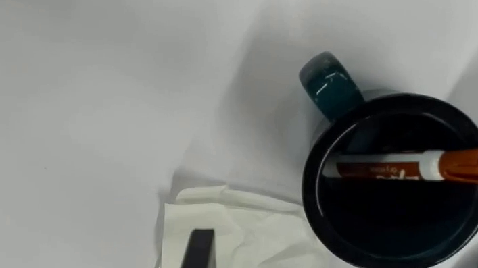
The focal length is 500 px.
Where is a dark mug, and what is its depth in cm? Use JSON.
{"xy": [394, 225], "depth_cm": 30.9}
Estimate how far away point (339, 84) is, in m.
0.271
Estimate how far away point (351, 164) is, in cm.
31.8
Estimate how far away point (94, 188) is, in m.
0.385
